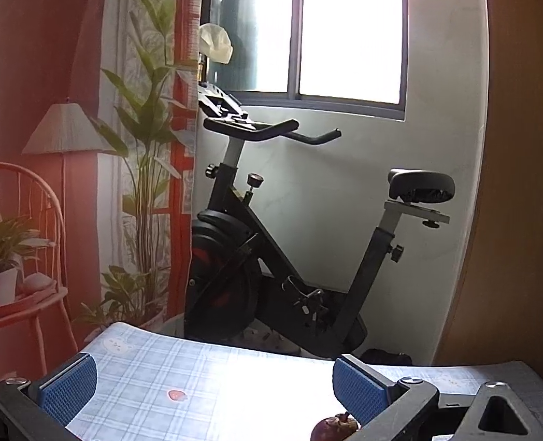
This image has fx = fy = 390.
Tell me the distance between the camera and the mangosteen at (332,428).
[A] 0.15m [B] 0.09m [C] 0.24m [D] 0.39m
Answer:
[D]
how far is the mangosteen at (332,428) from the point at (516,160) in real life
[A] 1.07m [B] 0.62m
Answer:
[B]
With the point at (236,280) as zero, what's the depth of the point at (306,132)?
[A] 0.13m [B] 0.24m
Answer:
[B]
